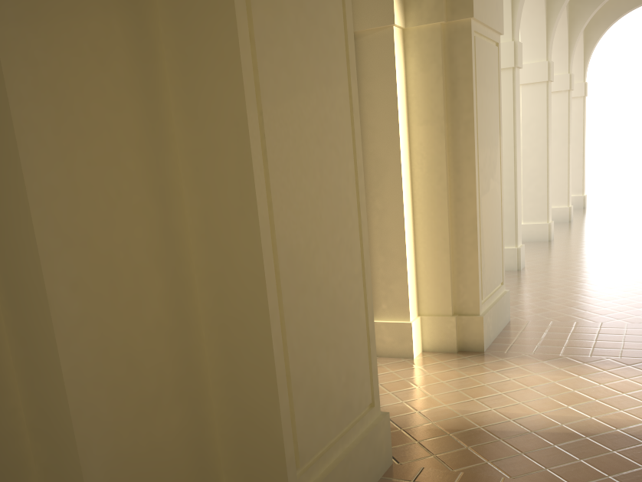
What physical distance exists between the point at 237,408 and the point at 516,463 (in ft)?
7.54

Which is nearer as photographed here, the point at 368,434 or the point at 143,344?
the point at 143,344

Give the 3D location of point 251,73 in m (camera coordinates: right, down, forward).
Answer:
(-0.34, -0.81, 3.47)

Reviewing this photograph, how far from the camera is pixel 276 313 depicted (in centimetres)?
360

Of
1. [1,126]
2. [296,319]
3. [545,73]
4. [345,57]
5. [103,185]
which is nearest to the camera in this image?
[1,126]

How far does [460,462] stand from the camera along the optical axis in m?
4.88

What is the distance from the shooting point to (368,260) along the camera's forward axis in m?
4.75

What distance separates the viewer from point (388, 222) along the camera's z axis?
7566mm

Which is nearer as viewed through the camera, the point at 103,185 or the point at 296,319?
the point at 103,185

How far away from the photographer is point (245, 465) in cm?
377

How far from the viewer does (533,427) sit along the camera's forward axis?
17.7 feet

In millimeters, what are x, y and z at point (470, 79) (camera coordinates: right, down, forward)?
(1581, -1682, 7362)

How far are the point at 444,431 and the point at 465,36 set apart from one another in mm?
4156

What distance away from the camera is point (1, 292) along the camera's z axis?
116 inches

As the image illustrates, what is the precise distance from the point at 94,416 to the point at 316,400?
1.42 meters

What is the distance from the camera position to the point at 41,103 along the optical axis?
2876mm

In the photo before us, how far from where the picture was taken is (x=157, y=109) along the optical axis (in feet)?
11.5

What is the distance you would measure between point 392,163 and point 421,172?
39 cm

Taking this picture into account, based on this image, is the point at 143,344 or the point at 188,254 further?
the point at 188,254

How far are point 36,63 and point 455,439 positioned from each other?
4.04m

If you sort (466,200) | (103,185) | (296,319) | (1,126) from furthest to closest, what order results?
(466,200)
(296,319)
(103,185)
(1,126)

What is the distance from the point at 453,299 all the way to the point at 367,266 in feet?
10.8

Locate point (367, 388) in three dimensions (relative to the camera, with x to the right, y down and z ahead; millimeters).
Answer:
(330, 1049, 4682)
